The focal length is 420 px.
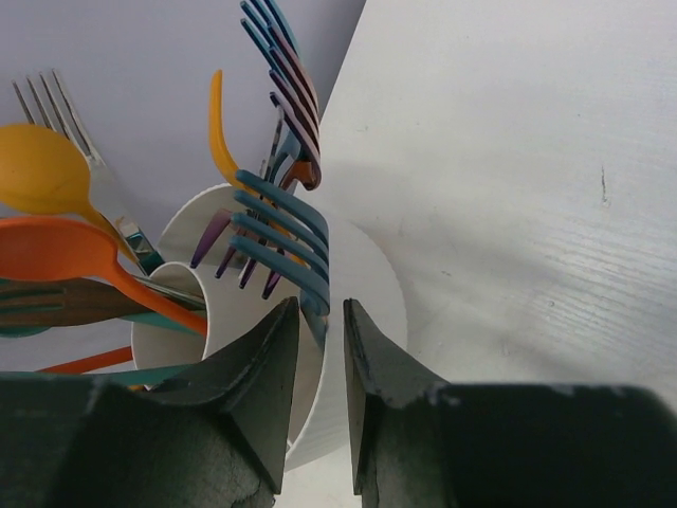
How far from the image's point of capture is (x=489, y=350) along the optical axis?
21.9cm

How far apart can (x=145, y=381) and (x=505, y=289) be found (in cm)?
18.4

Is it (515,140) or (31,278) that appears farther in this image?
(515,140)

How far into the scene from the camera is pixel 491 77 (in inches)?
9.41

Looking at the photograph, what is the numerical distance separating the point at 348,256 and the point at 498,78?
0.138 m

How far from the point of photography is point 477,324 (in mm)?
225

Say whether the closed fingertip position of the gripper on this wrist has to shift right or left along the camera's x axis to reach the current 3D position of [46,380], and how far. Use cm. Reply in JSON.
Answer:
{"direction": "left", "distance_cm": 2.0}

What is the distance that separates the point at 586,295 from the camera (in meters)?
0.196

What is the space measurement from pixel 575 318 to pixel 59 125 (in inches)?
10.93

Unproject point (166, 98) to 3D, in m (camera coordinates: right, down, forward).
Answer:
(-0.105, -0.099, 0.256)

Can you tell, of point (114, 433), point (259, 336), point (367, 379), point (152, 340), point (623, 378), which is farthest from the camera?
point (152, 340)

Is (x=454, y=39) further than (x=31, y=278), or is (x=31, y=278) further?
(x=454, y=39)

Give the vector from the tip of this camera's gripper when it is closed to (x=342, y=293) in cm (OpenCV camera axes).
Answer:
(0.7, -0.2, 3.0)

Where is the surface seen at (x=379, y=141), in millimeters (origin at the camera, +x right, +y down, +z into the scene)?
(29, -79, 280)

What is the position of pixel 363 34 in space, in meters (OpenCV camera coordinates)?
(0.020, -0.163, 0.300)

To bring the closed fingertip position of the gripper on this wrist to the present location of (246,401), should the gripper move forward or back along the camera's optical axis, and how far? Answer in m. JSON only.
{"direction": "back", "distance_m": 0.083}

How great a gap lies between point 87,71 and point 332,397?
212 millimetres

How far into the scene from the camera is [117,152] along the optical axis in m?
0.247

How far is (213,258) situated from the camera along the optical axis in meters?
0.199

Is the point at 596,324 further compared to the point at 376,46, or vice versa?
the point at 376,46

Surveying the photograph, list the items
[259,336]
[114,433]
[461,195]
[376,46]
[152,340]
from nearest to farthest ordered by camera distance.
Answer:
[114,433]
[259,336]
[152,340]
[461,195]
[376,46]

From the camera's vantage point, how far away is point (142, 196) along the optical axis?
267 millimetres

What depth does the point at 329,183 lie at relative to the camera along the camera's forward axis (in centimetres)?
30.0

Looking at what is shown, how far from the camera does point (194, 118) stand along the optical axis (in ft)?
0.896

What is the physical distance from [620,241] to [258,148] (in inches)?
9.44

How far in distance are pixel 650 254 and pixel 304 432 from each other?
0.169 m

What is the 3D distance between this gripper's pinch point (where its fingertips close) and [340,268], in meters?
0.042
